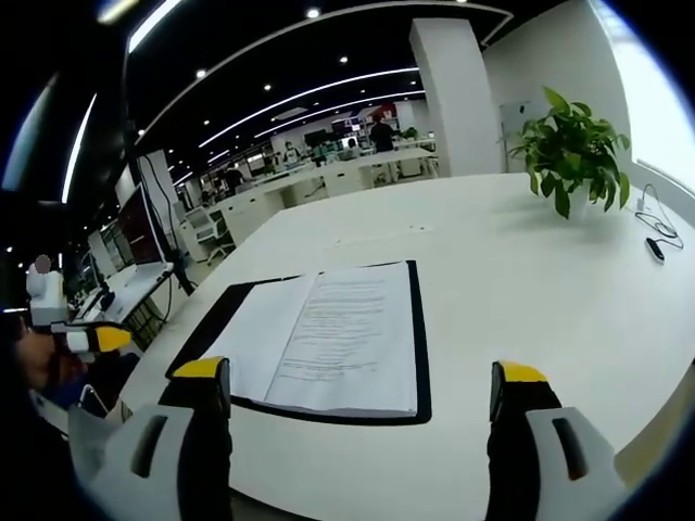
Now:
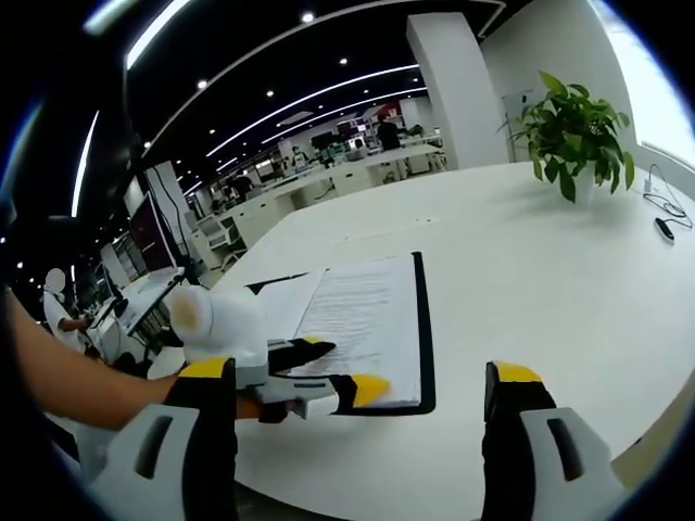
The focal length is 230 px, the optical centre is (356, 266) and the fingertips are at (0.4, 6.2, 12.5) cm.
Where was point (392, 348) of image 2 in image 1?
[388, 358]
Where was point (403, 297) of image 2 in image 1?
[398, 307]
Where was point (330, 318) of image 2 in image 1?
[324, 325]
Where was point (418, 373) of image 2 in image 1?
[414, 384]
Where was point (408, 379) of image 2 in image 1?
[405, 389]
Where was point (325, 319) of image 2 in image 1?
[319, 325]
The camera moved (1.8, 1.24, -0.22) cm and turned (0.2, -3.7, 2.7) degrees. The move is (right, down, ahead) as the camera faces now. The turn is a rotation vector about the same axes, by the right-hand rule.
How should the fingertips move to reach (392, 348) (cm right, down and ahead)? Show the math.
Match in image 1: (388, 358)
Lens distortion: small
With the camera's turn undone = (388, 358) rotated by (-0.2, 3.7, -2.7) degrees = (408, 358)
Disparity in x = 408 - 392 = 16 px
Pixels from centre = 408 - 356 = 52 px
Depth = (focal length * move right - pixels from centre * move ahead) / disparity = (230 * 1.8 - 52 * (-0.22)) / 16 = (414 - (-11.44)) / 16 = 425.44 / 16 = 26.6 cm
Right of the camera ≈ 4.4 cm
Down from the camera ≈ 10.1 cm
Offset = (right, down, depth) - fingertips = (4.4, 10.1, 26.6) - (0.4, 6.2, 12.5) = (4.0, 3.9, 14.1) cm
Between the fingers? no
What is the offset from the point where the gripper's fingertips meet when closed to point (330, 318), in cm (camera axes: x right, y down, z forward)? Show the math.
Match in image 1: (324, 325)
Lens distortion: small
With the camera's turn undone = (324, 325) rotated by (-0.2, 3.7, -2.7) degrees = (342, 327)
Disparity in x = 342 - 330 = 12 px
Pixels from centre = 342 - 356 = -14 px
Depth = (focal length * move right - pixels from centre * move ahead) / disparity = (230 * 1.8 - (-14) * (-0.22)) / 12 = (414 - 3.08) / 12 = 410.92 / 12 = 34.2 cm
Right of the camera ≈ -3.9 cm
Down from the camera ≈ 7.9 cm
Offset = (right, down, depth) - fingertips = (-3.9, 7.9, 34.2) - (0.4, 6.2, 12.5) = (-4.3, 1.7, 21.7) cm
Between the fingers? no
